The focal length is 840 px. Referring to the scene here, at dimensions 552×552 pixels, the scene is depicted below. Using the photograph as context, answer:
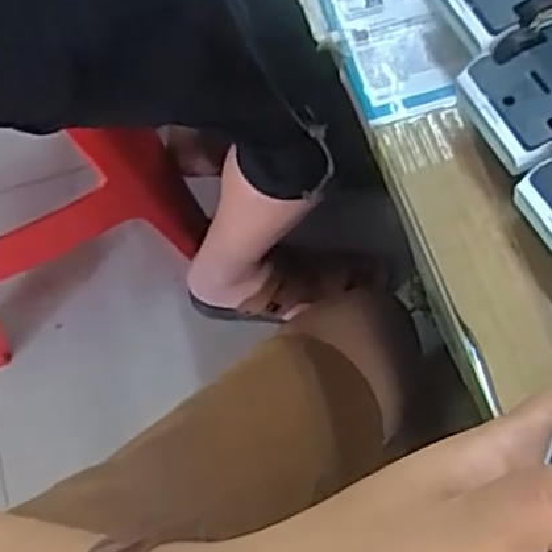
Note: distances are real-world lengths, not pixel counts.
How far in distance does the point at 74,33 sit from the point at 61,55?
0.022 m

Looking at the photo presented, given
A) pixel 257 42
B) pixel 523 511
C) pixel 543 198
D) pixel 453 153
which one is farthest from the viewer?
pixel 257 42

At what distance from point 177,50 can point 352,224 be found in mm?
440

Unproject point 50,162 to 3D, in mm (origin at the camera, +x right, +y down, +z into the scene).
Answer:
(-322, -163, 1225)

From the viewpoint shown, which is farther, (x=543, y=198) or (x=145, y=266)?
(x=145, y=266)

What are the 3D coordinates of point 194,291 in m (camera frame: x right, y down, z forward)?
(-0.105, 0.020, 1.089)

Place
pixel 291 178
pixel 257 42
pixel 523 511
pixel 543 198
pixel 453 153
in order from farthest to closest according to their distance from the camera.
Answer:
pixel 291 178 > pixel 257 42 > pixel 453 153 > pixel 543 198 > pixel 523 511

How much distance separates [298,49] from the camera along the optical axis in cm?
67.0

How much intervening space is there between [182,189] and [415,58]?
2.433ft

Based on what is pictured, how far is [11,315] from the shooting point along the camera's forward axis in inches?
45.54

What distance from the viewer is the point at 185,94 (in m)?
0.708

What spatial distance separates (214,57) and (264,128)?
0.263ft

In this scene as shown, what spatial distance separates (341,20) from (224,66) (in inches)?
11.37

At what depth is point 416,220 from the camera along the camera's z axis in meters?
0.371

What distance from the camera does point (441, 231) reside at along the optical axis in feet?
1.199

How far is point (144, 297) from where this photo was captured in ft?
3.801

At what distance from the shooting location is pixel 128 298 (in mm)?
1160

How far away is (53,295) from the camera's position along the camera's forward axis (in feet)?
3.796

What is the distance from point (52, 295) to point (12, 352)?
9.1cm

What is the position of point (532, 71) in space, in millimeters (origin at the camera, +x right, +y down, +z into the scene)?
(107, -85, 343)

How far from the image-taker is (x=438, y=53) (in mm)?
396

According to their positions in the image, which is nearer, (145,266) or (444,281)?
(444,281)
